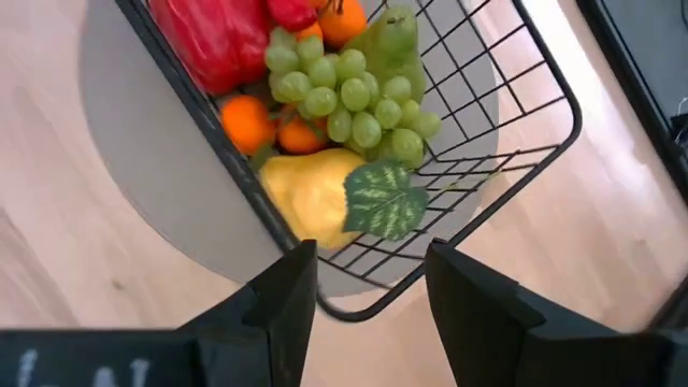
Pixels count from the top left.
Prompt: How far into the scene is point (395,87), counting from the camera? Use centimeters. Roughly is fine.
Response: Approximately 22 centimeters

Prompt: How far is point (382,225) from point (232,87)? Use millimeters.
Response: Approximately 142 millimeters

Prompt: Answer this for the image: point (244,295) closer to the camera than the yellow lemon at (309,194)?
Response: Yes

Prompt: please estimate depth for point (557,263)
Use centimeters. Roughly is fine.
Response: Approximately 37 centimeters

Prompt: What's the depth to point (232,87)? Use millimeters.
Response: Approximately 246 millimeters

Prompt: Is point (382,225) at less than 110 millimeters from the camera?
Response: No

